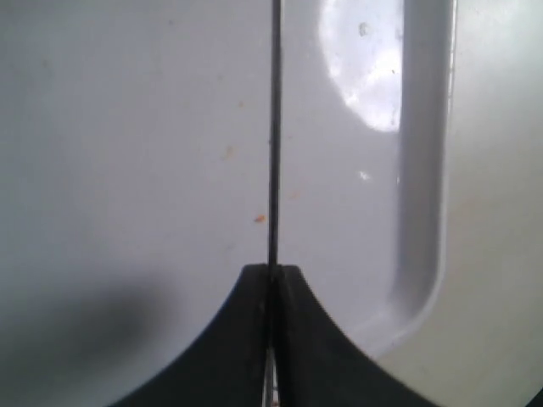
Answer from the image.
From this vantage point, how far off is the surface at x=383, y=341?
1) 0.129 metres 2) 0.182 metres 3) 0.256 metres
2)
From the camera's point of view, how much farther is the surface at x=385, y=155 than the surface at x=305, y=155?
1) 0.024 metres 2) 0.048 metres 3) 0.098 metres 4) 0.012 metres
1)
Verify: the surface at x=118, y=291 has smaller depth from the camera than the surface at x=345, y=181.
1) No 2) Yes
2)
